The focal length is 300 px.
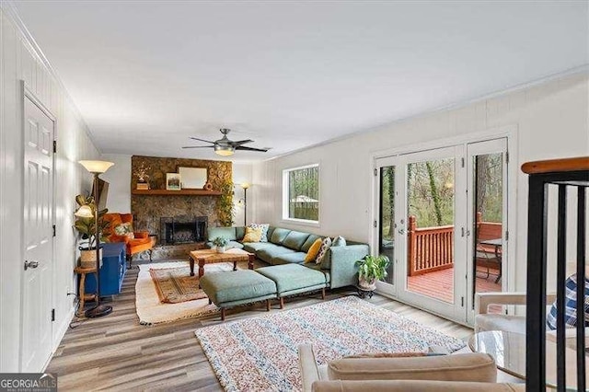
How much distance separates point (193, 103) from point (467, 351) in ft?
12.2

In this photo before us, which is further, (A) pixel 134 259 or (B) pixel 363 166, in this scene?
(A) pixel 134 259

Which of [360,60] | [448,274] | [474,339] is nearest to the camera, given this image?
[474,339]

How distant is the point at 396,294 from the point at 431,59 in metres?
3.13

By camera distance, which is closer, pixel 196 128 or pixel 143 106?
pixel 143 106

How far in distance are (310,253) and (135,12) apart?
375 cm

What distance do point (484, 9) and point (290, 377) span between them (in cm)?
277

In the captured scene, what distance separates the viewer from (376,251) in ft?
14.9

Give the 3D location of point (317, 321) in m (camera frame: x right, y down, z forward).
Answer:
(0.25, 1.42, 3.39)

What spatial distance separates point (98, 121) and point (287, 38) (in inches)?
137

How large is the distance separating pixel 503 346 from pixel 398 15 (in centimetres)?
209

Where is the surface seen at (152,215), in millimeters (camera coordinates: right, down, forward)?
(-3573, 497, 7562)

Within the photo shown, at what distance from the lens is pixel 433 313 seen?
3.70m

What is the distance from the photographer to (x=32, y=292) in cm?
219

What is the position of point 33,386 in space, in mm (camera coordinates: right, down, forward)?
(-1779, 1296, 2053)

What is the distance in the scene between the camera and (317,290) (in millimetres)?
4348

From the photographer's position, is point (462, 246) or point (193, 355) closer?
point (193, 355)

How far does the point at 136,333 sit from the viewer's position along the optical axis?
3.11 metres

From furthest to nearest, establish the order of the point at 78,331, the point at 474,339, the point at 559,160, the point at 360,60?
the point at 78,331 → the point at 360,60 → the point at 474,339 → the point at 559,160

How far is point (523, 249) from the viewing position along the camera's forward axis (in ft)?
9.59

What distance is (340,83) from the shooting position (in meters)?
2.79

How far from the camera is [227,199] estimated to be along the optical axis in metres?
8.30

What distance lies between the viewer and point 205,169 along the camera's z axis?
318 inches
